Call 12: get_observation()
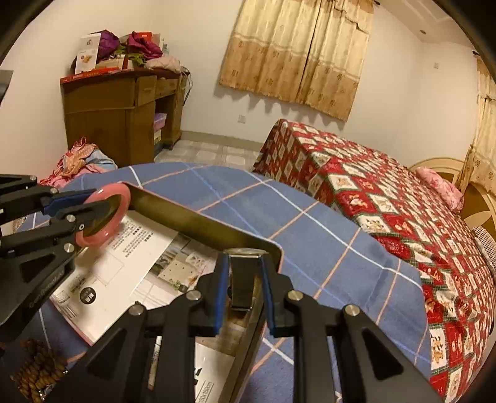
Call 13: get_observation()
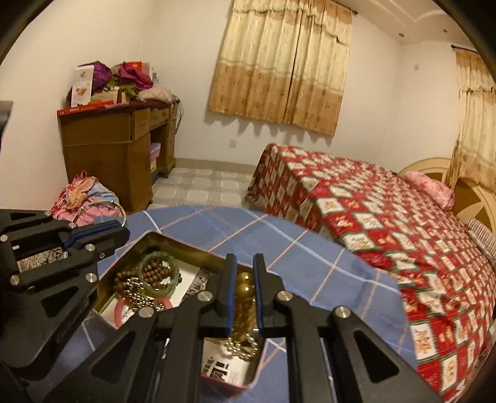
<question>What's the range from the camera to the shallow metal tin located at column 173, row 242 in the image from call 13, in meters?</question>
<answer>0.261 m</answer>
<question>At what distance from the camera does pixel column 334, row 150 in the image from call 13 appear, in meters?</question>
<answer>2.239 m</answer>
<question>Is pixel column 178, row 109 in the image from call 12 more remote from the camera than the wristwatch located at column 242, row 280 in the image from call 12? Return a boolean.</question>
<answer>True</answer>
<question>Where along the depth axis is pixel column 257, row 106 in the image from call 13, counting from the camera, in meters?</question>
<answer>1.852 m</answer>
